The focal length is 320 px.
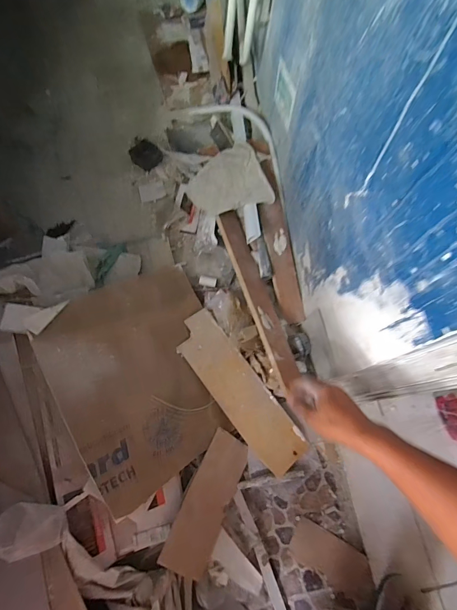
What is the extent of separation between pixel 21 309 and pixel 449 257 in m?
0.745

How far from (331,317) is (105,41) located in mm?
1380

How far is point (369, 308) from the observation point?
499 mm

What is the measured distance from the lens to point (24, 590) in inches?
18.96

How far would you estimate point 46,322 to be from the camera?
0.584 m

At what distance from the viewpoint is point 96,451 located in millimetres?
554

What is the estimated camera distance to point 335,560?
65.7cm

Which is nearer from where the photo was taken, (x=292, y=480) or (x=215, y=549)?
(x=215, y=549)

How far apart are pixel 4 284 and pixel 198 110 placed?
80.3cm

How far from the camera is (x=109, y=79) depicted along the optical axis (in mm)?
1173

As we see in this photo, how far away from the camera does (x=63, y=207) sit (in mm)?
936

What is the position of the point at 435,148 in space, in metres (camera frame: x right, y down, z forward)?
(0.217, -0.164, 0.330)

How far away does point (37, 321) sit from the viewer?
58.1cm

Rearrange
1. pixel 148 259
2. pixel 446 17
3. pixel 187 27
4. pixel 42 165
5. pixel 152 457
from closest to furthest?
pixel 446 17
pixel 152 457
pixel 148 259
pixel 42 165
pixel 187 27

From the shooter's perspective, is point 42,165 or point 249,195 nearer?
point 249,195

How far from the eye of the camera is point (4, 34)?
110.0 cm

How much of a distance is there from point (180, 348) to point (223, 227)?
332 mm

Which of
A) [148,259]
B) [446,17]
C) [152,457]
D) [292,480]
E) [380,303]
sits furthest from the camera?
[148,259]

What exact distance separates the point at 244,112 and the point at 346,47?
53.2 cm

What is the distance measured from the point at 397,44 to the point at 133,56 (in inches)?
47.43

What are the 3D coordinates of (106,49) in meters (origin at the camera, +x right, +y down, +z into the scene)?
(-0.473, -0.988, 1.218)

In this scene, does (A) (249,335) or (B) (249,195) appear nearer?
(A) (249,335)

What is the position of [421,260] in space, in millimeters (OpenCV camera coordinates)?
(229, -53, 373)
